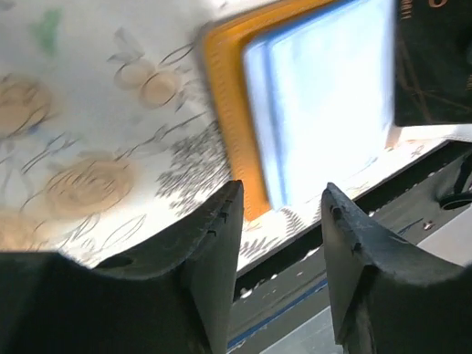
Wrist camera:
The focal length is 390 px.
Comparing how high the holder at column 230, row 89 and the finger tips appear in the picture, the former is higher.
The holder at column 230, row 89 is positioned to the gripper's left.
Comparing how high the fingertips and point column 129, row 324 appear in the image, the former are higher.
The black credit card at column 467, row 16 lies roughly 0.096 metres from the fingertips.
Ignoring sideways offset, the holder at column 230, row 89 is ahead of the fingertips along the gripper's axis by 0.018 metres.
